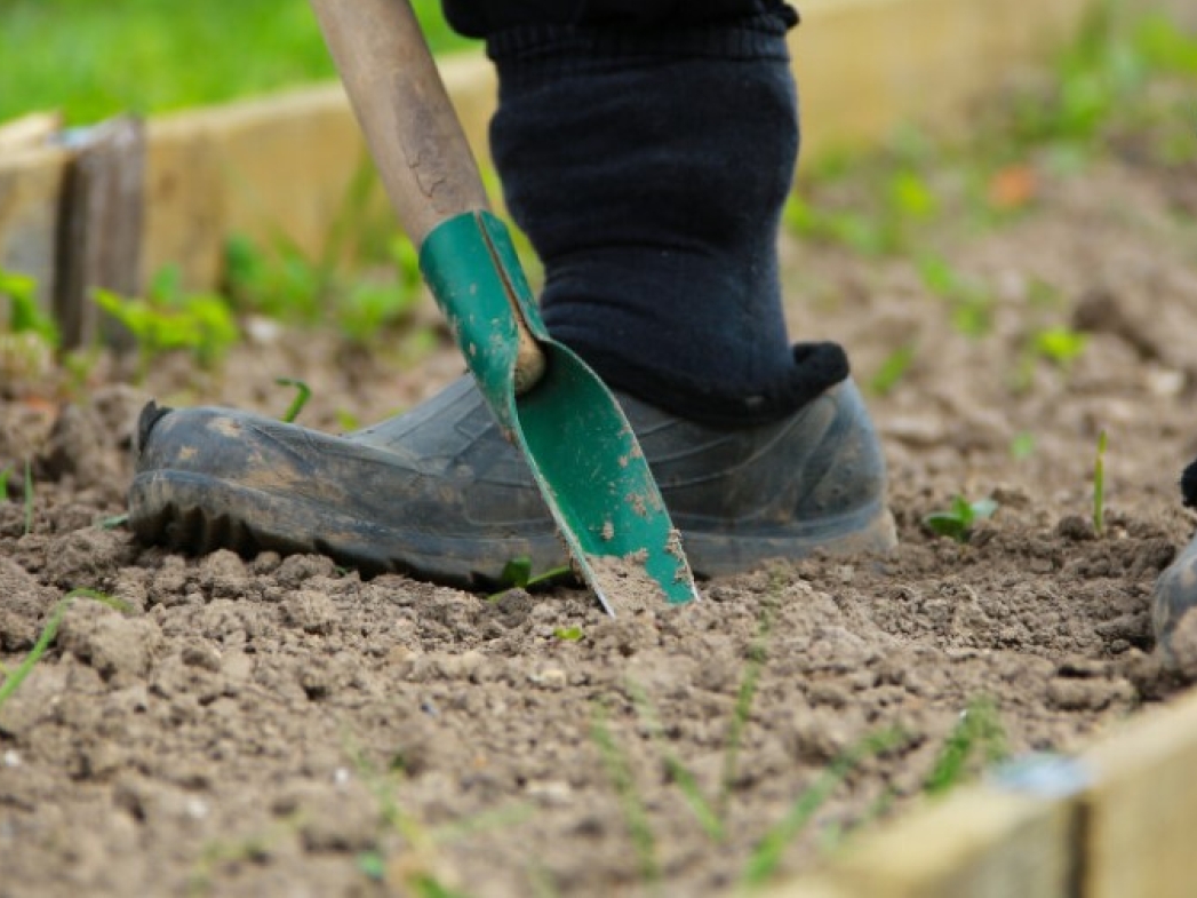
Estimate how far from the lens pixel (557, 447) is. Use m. I'd estimate 1.084 metres.
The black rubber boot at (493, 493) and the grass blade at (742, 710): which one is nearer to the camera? The grass blade.
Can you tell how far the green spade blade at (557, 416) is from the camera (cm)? Estimated at 108.6 centimetres.
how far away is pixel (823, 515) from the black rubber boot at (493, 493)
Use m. That's roughly 0.143 metres.
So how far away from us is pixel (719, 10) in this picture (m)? I'd estimate 1.123 metres.
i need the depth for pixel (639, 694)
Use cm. Depth: 93.3 centimetres.
